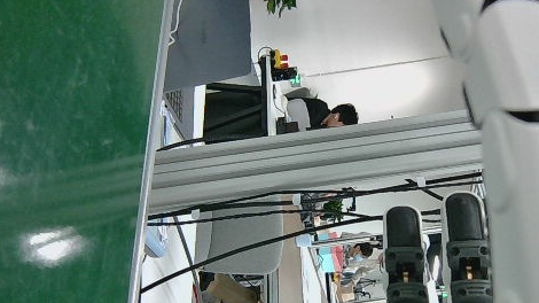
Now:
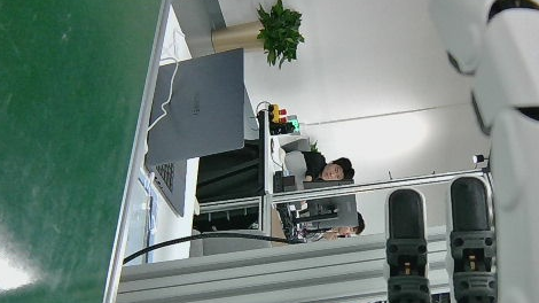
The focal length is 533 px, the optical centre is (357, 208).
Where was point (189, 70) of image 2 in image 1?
[195, 0]
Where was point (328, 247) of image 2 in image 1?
[342, 134]
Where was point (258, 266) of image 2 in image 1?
[278, 152]
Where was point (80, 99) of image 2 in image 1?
out of view
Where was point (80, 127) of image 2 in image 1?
out of view
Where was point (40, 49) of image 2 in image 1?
out of view
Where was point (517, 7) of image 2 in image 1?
moved
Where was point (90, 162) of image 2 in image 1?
[131, 26]
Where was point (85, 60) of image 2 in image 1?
out of view
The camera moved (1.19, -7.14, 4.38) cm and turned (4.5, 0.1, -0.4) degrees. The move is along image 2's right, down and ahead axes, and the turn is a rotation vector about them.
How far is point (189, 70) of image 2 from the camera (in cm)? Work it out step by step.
Match in image 1: (195, 0)
Lens distortion: small
Corrected for the turn = (195, 0) rotated by (-4.5, -0.1, 0.4) degrees = (200, 46)
Disparity in y = 46 − 70 = -24 px
Pixels from centre = 46 − 208 = -162 px
Depth = (focal length × move down − pixels from centre × move ahead) ÷ disparity = (533 × (-7.14) − (-162) × 4.38) ÷ (-24) = (-3805.62 − (-709.56)) ÷ (-24) = -3096.06 ÷ (-24) = 129.0 cm
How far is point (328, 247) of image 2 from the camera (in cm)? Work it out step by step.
Match in image 1: (342, 134)
Lens distortion: small
Corrected for the turn = (342, 134) rotated by (-4.5, -0.1, 0.4) degrees = (342, 176)
Disparity in y = 176 − 247 = -71 px
Pixels from centre = 176 − 208 = -32 px
Depth = (focal length × move down − pixels from centre × move ahead) ÷ disparity = (533 × (-7.14) − (-32) × 4.38) ÷ (-71) = (-3805.62 − (-140.16)) ÷ (-71) = -3665.46 ÷ (-71) = 51.6 cm
